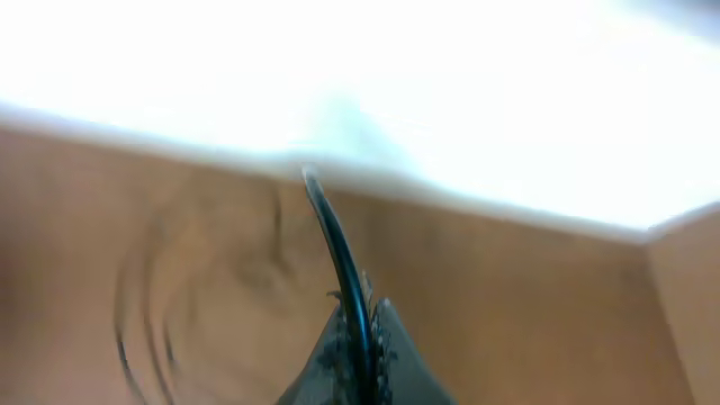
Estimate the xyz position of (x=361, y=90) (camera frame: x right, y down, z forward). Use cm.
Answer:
(0.6, -12.8, 42.5)

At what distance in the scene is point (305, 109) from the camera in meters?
0.45

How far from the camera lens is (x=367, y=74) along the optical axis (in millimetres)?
407

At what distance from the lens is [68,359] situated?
412mm

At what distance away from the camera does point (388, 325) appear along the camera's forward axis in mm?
79

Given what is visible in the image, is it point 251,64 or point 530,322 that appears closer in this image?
point 251,64

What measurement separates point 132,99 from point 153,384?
0.34 m

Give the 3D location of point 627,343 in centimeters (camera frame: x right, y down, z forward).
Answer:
(45.7, 24.1, 61.0)

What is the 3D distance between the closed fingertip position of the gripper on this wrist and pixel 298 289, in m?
0.44

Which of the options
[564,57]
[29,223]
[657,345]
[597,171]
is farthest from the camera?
[657,345]

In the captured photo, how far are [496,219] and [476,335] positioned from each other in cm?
21.6

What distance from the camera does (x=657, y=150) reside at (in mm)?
493

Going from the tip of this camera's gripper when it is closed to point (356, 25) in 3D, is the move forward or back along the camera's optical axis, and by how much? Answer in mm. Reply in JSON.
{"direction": "forward", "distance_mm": 264}

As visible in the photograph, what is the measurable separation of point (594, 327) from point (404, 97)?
512 millimetres

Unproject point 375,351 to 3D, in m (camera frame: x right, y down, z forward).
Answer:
(0.004, 0.029, 0.069)

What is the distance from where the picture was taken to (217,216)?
1.773 feet

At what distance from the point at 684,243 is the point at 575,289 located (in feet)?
0.70

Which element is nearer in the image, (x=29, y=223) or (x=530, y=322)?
(x=29, y=223)

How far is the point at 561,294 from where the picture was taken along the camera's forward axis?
626 mm

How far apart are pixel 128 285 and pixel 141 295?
0.02 meters

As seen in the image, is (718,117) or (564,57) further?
(718,117)

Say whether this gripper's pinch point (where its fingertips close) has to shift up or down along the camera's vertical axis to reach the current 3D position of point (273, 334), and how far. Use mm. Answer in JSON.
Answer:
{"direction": "down", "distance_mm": 142}

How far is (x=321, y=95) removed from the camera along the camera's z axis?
1.423 ft

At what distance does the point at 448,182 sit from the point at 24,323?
57.5 centimetres

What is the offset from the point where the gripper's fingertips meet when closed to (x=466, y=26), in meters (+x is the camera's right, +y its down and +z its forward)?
(0.108, -0.206, 0.262)

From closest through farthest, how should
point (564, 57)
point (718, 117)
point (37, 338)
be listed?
point (564, 57), point (37, 338), point (718, 117)

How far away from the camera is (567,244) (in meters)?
0.69
